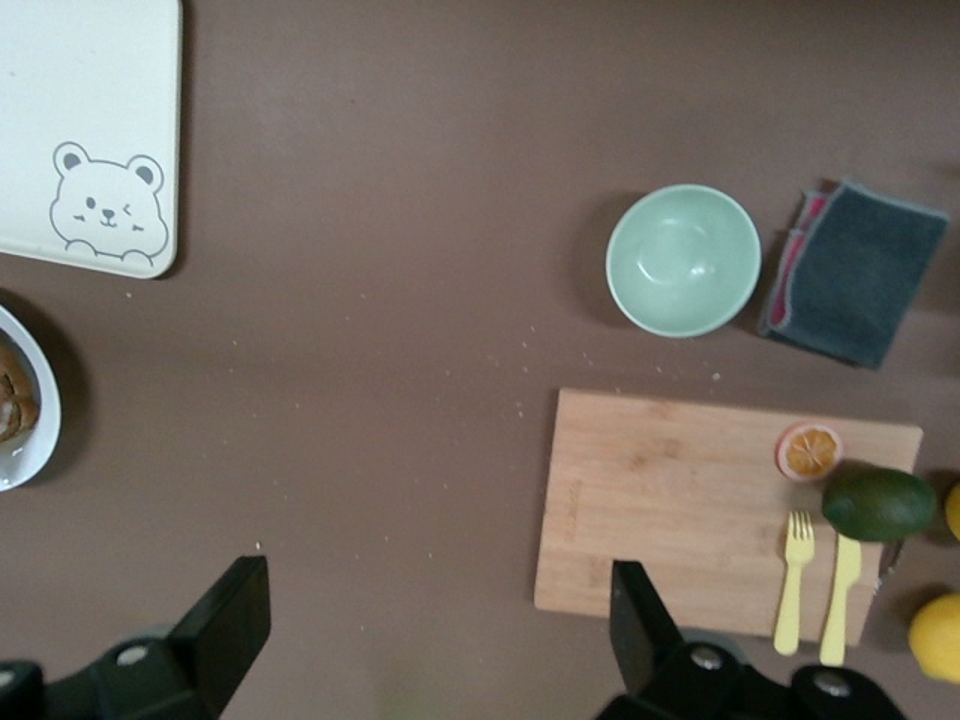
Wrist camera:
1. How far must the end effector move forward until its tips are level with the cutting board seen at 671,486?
37.5cm
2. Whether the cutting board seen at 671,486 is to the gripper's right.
yes
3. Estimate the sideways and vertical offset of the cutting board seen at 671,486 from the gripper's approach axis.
right 19.2cm, down 10.3cm
